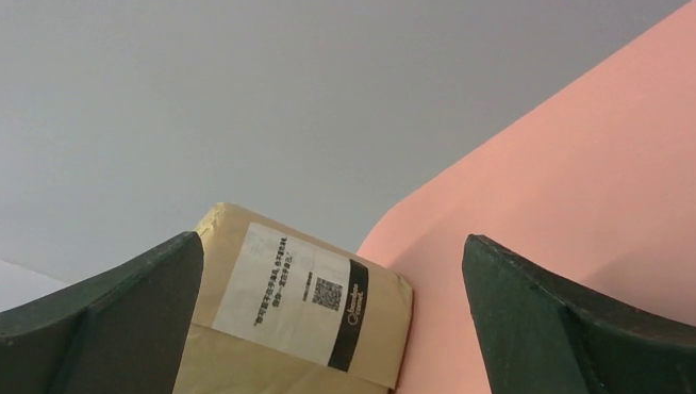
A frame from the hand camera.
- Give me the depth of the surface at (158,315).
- About 111 mm
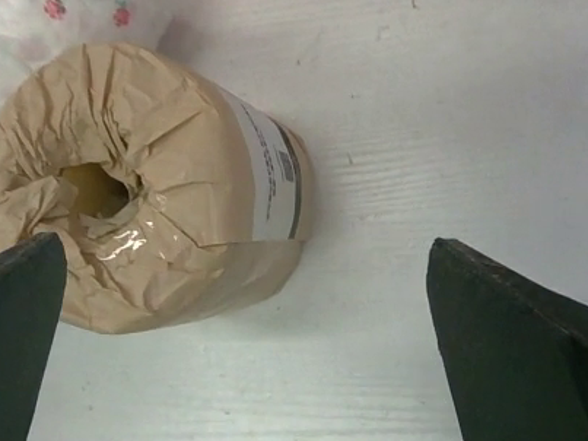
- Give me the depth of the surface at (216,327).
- About 331 mm
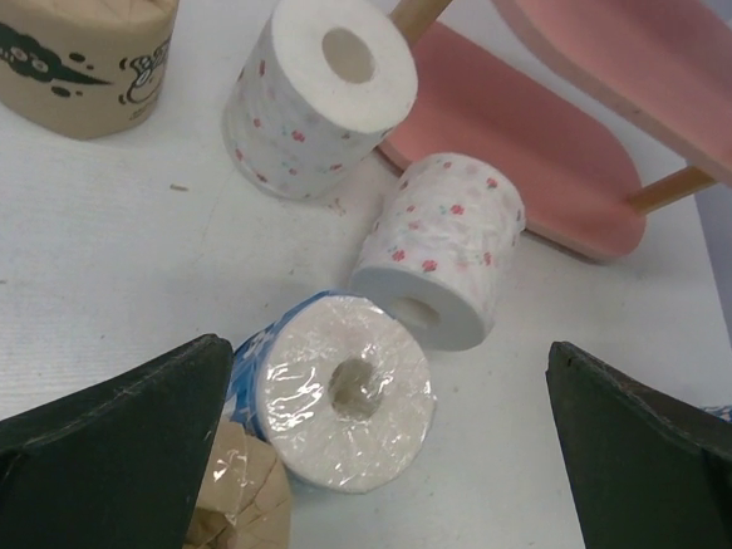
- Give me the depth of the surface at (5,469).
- About 70 mm
